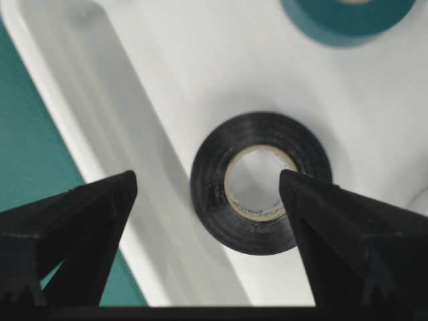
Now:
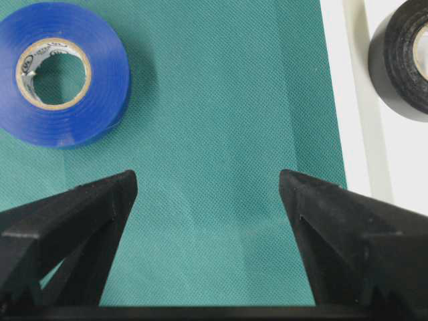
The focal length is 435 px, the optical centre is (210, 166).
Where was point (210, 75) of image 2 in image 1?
hidden
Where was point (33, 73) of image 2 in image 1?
out of view
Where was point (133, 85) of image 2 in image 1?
out of view
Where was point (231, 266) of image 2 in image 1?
out of view
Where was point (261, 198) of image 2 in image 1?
out of view
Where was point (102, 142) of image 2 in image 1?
out of view
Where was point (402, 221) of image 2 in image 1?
on the gripper
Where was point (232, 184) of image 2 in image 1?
out of view
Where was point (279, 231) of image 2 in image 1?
out of view
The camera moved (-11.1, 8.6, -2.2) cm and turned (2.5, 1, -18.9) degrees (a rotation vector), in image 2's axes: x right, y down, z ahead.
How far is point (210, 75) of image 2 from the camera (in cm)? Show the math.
Match in image 1: hidden, so can't triangulate
Depth by eye ≈ 24.8 cm
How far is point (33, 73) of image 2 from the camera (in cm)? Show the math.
Match in image 1: out of view, so can't triangulate
Depth by eye ≈ 22.4 cm
